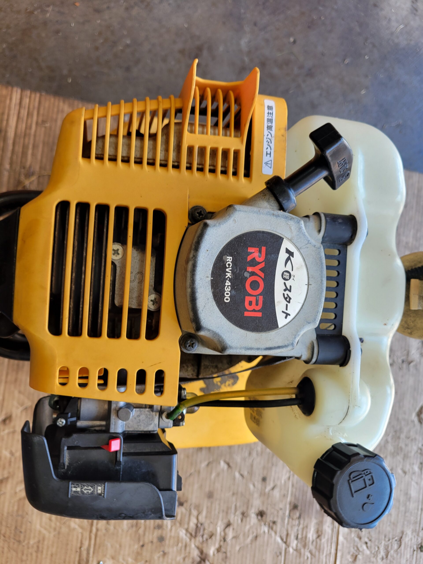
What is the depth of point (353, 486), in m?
0.287
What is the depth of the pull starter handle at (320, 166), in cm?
28.2
